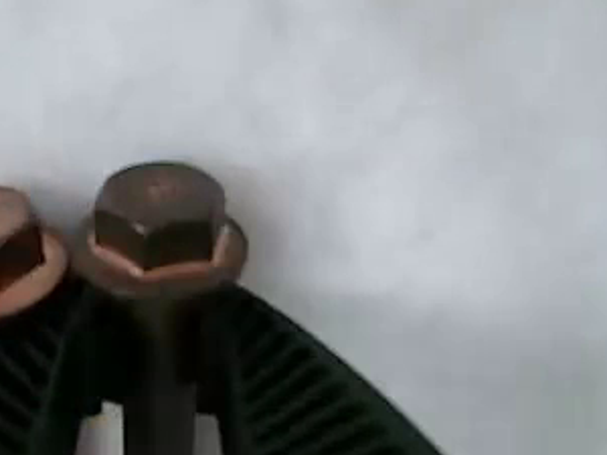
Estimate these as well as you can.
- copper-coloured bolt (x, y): (162, 225)
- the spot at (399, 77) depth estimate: 11.7 centimetres
